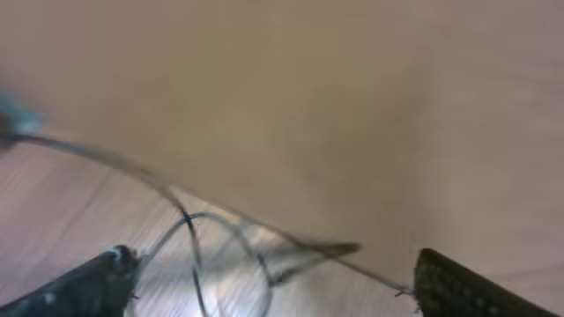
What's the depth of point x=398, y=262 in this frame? approximately 289 mm
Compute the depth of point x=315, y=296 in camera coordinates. approximately 347 mm
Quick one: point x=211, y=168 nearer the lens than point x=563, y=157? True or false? false
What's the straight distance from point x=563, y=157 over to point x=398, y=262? approximately 208 mm
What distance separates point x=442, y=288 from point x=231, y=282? approximately 318 mm
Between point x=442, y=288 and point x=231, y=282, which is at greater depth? point x=231, y=282
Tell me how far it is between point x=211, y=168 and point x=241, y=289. approximately 164 mm
